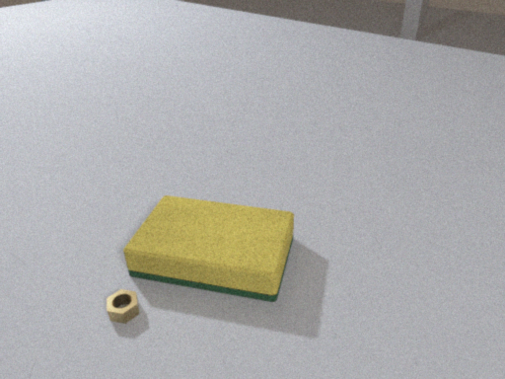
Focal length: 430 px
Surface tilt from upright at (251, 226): 90 degrees
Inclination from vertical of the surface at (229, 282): 4 degrees
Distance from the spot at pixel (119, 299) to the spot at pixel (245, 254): 9 centimeters
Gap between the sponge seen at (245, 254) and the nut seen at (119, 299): 2 centimeters
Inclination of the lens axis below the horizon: 33 degrees
